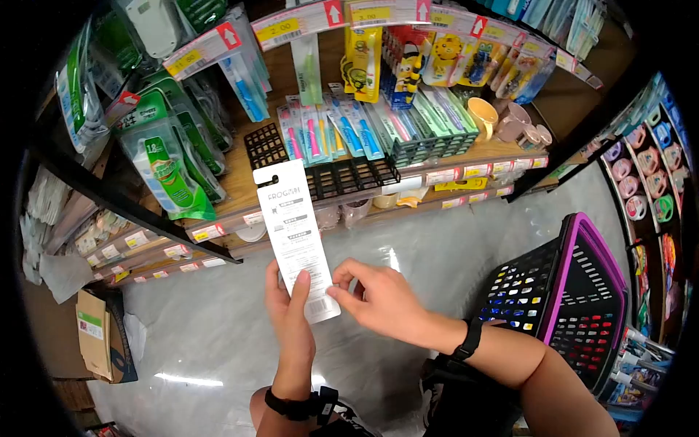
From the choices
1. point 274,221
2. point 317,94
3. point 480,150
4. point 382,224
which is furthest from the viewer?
point 382,224

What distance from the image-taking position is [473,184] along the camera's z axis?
0.763m

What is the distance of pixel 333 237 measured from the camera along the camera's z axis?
32.79 inches

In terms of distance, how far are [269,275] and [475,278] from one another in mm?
805

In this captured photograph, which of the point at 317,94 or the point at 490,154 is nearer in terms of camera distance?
the point at 317,94

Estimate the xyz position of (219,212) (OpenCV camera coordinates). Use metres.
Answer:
(-0.314, -0.035, 0.442)

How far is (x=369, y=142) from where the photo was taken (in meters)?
0.489

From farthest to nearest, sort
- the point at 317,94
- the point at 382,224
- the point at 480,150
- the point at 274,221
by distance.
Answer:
the point at 382,224, the point at 480,150, the point at 317,94, the point at 274,221

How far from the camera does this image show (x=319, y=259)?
0.982 feet

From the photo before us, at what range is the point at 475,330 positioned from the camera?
0.251 metres

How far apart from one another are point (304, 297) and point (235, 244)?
556 millimetres

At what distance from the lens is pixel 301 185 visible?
0.275 metres

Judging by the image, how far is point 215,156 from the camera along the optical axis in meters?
0.400

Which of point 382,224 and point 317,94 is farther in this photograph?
point 382,224

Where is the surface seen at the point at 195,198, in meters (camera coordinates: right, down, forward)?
(-0.313, -0.058, 0.350)

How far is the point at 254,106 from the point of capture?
34.7cm

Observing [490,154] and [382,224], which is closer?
[490,154]

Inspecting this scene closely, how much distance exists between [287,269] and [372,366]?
61.5 cm

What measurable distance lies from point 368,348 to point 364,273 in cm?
56.4

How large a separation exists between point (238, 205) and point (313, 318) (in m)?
0.304

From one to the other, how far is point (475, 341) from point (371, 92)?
0.450 m

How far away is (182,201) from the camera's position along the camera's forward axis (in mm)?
340

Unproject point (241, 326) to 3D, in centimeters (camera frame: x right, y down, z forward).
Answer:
(-45.2, 37.9, 72.9)
